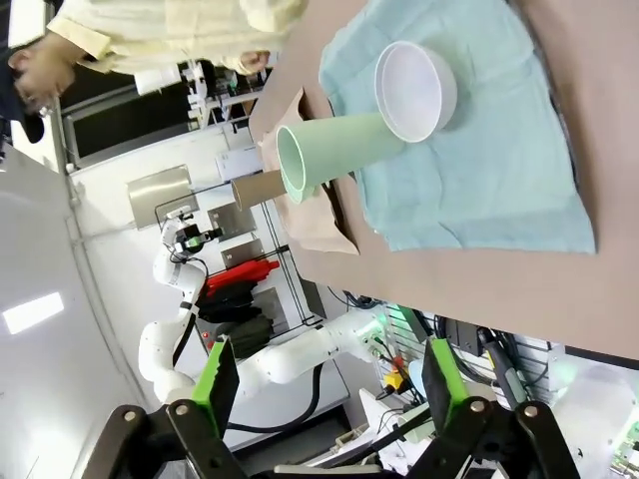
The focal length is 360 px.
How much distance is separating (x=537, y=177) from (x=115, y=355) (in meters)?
4.173

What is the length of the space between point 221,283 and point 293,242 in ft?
10.327

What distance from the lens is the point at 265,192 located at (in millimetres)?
943

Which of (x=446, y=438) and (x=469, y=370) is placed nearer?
(x=446, y=438)

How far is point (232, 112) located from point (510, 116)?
353.7cm

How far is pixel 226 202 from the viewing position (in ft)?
13.699

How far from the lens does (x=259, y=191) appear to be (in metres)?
0.936

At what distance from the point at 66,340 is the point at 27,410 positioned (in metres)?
1.008

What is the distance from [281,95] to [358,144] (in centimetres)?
49.4

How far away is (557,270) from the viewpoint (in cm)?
32.8

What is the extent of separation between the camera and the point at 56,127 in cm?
329.1

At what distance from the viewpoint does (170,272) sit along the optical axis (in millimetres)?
1150

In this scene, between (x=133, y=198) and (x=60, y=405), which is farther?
(x=133, y=198)

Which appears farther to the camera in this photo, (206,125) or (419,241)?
(206,125)

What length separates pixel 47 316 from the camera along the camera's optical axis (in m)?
2.391

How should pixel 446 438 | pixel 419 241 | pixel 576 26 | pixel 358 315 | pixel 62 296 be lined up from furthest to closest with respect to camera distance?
pixel 62 296 → pixel 358 315 → pixel 419 241 → pixel 576 26 → pixel 446 438

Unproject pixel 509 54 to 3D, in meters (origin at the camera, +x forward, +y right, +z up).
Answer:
(0.277, 0.176, 0.180)

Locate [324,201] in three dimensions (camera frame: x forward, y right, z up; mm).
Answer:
(804, 7, 101)

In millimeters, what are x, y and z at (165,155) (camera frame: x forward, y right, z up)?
(3899, -1823, 1066)

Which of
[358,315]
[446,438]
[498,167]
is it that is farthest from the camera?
[358,315]

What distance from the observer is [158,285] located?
391.3 cm

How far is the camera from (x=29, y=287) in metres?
2.279

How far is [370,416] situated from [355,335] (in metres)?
0.486
